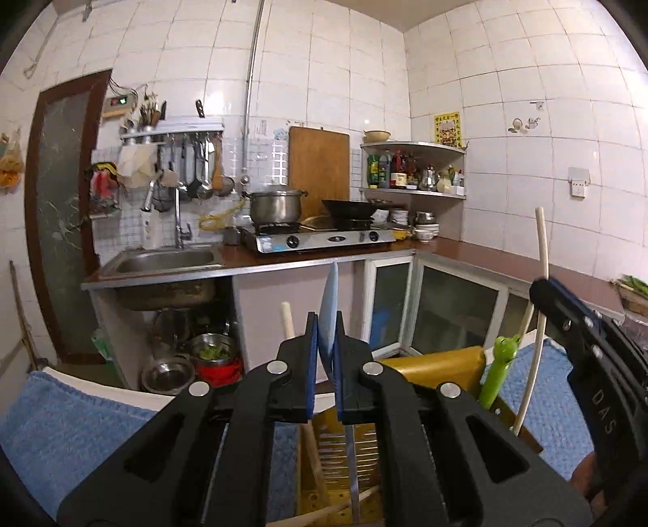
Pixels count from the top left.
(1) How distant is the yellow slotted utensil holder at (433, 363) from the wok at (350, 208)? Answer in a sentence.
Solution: The Euclidean distance from the wok at (350, 208) to the yellow slotted utensil holder at (433, 363) measures 116.9 cm.
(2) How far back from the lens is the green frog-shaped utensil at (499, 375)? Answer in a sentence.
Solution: The depth of the green frog-shaped utensil at (499, 375) is 12.3 cm.
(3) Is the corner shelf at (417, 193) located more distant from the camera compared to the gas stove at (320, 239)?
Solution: yes
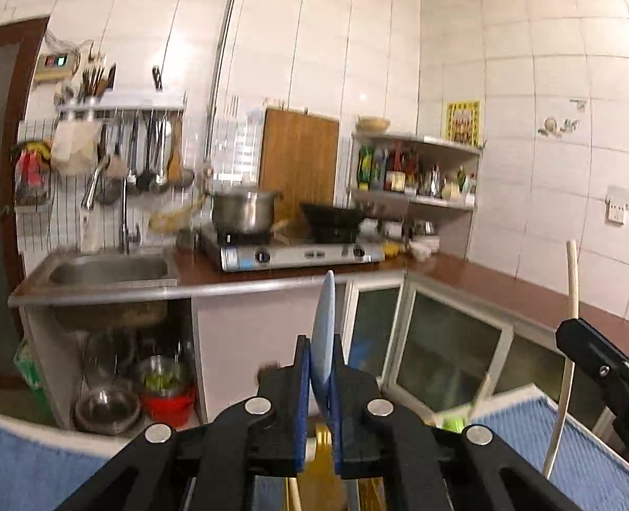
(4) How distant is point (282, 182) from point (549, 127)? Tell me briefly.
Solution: The Euclidean distance from point (549, 127) to point (282, 182) measures 143.4 cm.
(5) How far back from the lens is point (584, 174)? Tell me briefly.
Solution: The depth of point (584, 174) is 108.0 cm.
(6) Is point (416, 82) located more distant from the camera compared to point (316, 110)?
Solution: yes
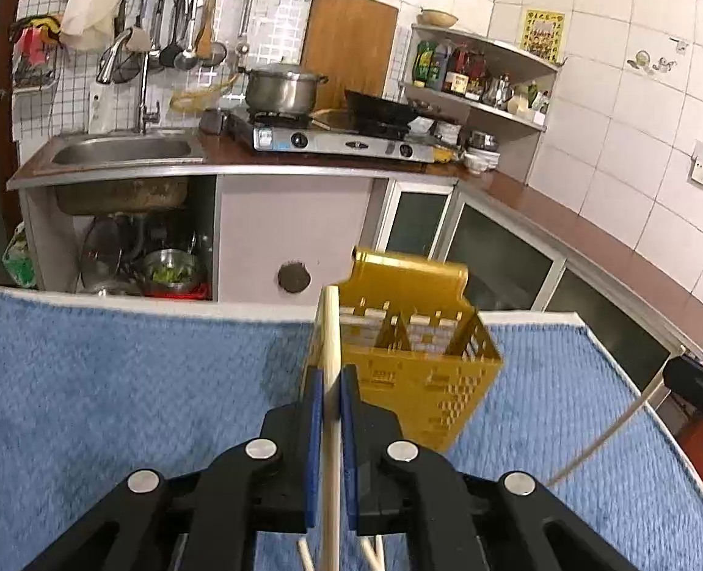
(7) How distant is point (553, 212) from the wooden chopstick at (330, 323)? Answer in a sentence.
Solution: The Euclidean distance from the wooden chopstick at (330, 323) to point (553, 212) measures 153.2 cm.
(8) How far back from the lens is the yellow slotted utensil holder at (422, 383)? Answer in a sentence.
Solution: The depth of the yellow slotted utensil holder at (422, 383) is 29.2 cm.
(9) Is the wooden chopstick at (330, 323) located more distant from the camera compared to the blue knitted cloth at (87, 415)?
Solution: no
